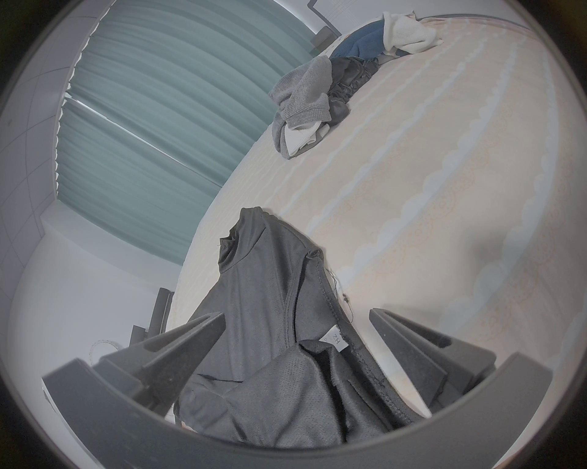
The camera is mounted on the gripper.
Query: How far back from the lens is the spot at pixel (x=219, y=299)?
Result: The z-distance from the camera to the spot at pixel (x=219, y=299) is 274 mm.
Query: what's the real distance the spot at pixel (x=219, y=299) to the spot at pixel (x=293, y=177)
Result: The straight-line distance between the spot at pixel (x=219, y=299) and the spot at pixel (x=293, y=177) is 271 mm.
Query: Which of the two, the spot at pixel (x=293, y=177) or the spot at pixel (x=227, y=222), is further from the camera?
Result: Comparing how far the spot at pixel (x=293, y=177) and the spot at pixel (x=227, y=222) are from the camera, the farther is the spot at pixel (x=227, y=222).
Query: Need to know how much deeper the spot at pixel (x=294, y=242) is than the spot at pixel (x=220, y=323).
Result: The range offset of the spot at pixel (x=294, y=242) beyond the spot at pixel (x=220, y=323) is 104 mm.
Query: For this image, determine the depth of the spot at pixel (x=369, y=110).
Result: In camera coordinates, the spot at pixel (x=369, y=110) has a depth of 202 mm.
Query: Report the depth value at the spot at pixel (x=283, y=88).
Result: The range from the camera to the spot at pixel (x=283, y=88) is 275 mm.
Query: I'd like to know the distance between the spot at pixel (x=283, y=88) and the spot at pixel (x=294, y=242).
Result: The spot at pixel (x=283, y=88) and the spot at pixel (x=294, y=242) sit about 347 mm from each other.
